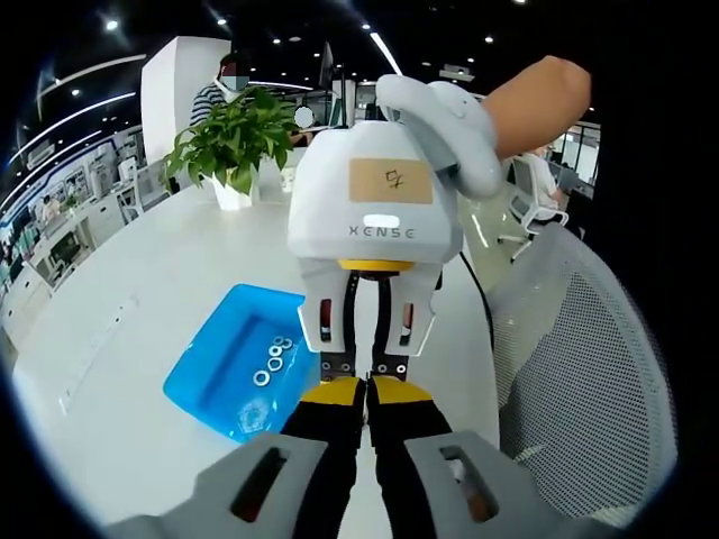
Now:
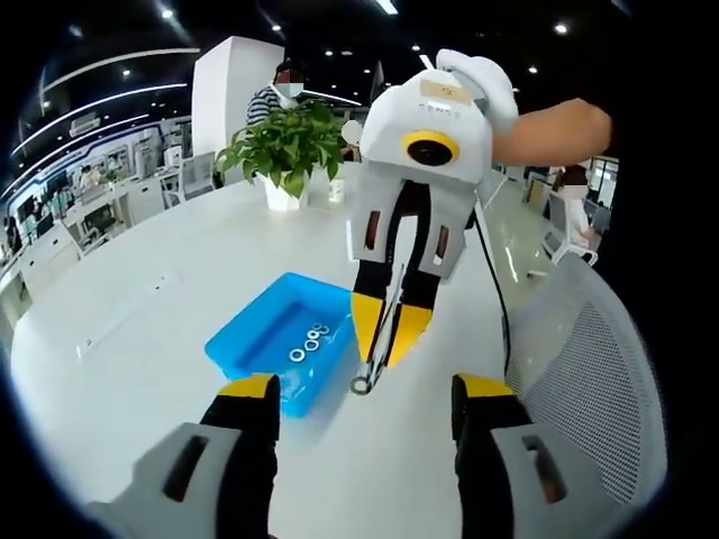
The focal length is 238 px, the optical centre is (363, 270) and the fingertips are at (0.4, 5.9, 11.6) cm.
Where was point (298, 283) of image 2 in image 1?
[251, 294]
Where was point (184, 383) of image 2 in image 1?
[155, 426]
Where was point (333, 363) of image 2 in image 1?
[300, 385]
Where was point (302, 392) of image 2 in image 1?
[272, 422]
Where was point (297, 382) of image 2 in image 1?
[265, 410]
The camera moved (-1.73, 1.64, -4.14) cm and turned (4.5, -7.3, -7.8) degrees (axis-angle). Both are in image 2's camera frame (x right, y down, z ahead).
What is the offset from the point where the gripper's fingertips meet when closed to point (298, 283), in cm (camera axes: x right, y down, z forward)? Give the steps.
In image 1: (251, 294)
Lens distortion: too large to triangulate
Depth by eye ≈ 32.5 cm
Right of the camera ≈ -9.2 cm
Down from the camera ≈ 1.9 cm
From the fingertips = (right, down, depth) - fingertips = (-9.2, 1.9, 32.5) - (0.4, 5.9, 11.6) = (-9.6, -4.0, 20.9) cm
Between the fingers? no
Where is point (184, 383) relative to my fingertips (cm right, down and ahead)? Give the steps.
In image 1: (155, 426)
Lens distortion: too large to triangulate
Depth by eye ≈ 20.2 cm
Right of the camera ≈ -21.7 cm
Down from the camera ≈ 13.7 cm
From the fingertips = (right, down, depth) - fingertips = (-21.7, 13.7, 20.2) - (0.4, 5.9, 11.6) = (-22.1, 7.8, 8.6) cm
Between the fingers? no
